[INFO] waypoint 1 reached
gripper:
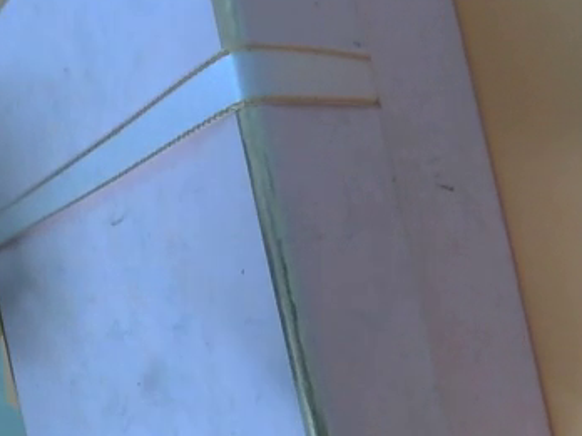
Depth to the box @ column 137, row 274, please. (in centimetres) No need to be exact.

14 centimeters

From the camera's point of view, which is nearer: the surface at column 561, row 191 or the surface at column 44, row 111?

the surface at column 561, row 191

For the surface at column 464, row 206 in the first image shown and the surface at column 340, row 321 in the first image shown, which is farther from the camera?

the surface at column 464, row 206 in the first image shown

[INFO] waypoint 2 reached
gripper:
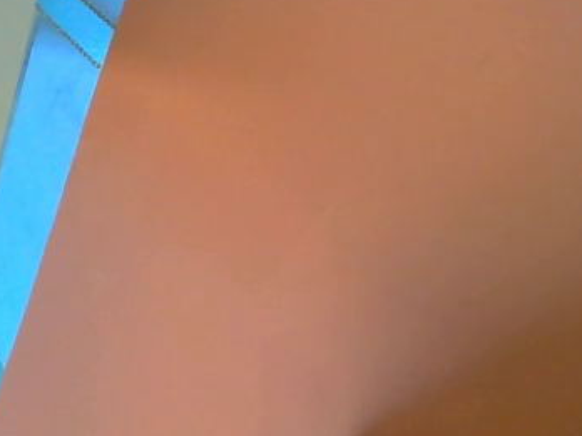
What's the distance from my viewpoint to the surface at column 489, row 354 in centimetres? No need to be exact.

8 centimeters

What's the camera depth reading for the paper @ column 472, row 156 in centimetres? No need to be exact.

8 centimeters

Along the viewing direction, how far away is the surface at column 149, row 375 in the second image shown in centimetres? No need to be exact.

13 centimeters

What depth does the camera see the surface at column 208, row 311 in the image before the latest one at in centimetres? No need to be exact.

12 centimeters

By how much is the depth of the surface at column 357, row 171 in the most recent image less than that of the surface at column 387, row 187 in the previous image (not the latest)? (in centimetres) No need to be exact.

3 centimeters

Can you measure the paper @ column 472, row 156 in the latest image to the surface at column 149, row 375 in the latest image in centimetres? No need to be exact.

8 centimeters

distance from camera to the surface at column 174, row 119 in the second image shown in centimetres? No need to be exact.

12 centimeters

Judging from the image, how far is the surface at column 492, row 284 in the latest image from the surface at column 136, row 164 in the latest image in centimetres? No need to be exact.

7 centimeters

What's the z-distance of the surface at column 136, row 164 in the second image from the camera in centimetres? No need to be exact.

13 centimeters

